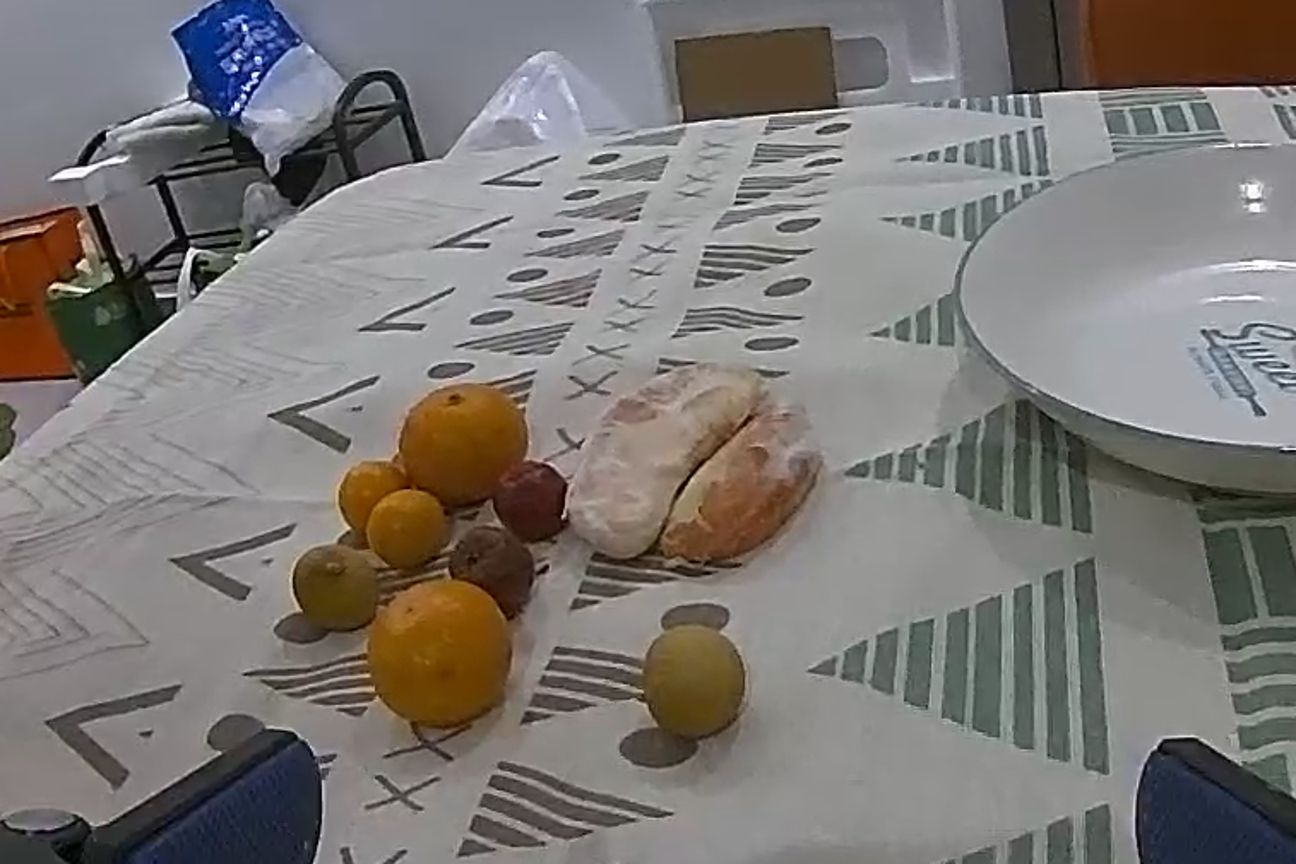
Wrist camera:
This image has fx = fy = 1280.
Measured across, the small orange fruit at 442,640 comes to 3.8 centimeters.
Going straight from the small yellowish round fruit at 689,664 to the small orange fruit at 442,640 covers 6.4 centimeters.
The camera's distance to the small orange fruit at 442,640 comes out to 31.6 centimeters.
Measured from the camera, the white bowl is 40.7 centimeters away.
